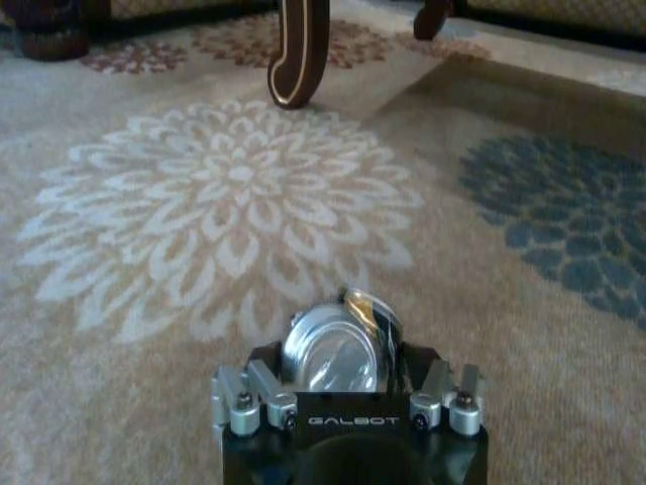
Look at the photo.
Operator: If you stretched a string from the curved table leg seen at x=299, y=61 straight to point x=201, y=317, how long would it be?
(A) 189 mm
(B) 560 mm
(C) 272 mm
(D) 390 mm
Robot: (D) 390 mm
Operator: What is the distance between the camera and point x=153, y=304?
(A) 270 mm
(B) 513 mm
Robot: (A) 270 mm
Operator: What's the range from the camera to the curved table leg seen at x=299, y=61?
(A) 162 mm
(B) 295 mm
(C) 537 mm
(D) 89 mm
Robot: (C) 537 mm
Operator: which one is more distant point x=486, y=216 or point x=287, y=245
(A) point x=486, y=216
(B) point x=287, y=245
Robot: (A) point x=486, y=216
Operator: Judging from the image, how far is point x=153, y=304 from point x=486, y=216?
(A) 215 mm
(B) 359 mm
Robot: (B) 359 mm
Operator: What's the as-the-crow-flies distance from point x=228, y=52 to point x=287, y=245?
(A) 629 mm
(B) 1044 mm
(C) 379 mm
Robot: (A) 629 mm
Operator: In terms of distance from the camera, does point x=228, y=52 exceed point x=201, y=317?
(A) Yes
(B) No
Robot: (A) Yes
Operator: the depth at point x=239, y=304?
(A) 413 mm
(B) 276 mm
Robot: (B) 276 mm
